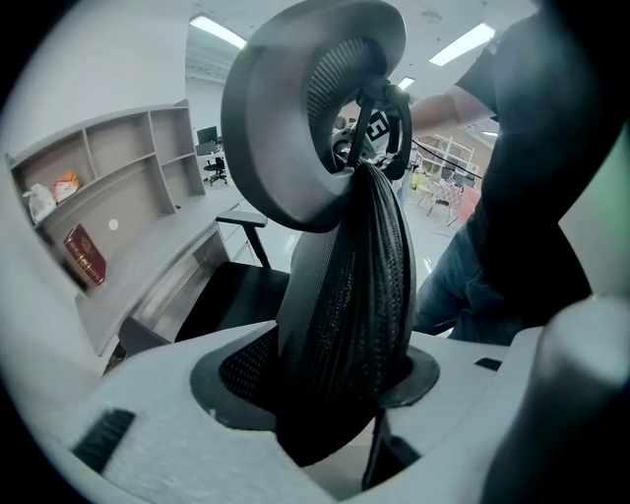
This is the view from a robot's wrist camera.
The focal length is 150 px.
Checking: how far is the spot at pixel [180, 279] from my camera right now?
about 75.7 centimetres
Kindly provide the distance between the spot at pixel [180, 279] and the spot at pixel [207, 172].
about 384.1 centimetres
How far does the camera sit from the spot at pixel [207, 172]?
about 317.4 centimetres
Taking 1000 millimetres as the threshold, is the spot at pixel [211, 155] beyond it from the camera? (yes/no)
yes
